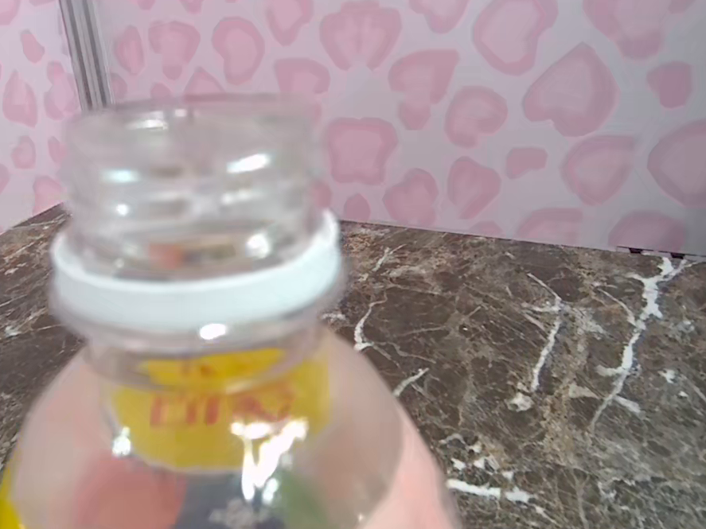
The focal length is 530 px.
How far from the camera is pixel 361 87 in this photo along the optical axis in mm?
624

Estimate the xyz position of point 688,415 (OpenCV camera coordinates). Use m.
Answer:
(0.177, 0.079, 0.339)

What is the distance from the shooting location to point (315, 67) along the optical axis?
630mm

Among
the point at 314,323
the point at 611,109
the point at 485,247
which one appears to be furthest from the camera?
the point at 611,109

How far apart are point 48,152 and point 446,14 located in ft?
1.668

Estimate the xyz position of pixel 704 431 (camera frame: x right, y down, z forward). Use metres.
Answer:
(0.179, 0.084, 0.329)

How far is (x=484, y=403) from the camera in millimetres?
339

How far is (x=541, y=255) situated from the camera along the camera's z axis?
1.656ft

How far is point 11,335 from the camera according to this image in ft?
1.256

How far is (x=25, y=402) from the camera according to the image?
31.9 centimetres

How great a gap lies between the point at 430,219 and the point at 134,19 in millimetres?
454

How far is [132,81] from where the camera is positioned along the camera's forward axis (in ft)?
2.330

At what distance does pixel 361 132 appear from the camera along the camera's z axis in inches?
25.29

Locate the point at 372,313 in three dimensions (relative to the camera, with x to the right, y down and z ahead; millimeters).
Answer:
(10, 36, 421)

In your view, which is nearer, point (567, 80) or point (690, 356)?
point (690, 356)

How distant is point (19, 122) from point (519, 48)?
57.3 cm

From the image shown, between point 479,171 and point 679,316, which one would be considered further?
point 479,171

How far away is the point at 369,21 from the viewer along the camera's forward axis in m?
0.596

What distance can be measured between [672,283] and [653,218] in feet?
0.457

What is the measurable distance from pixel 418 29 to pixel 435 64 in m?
0.037

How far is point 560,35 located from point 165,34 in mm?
450

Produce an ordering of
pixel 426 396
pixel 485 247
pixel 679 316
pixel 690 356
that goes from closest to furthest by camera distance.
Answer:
pixel 426 396 < pixel 690 356 < pixel 679 316 < pixel 485 247

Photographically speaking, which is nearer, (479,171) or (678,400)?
(678,400)
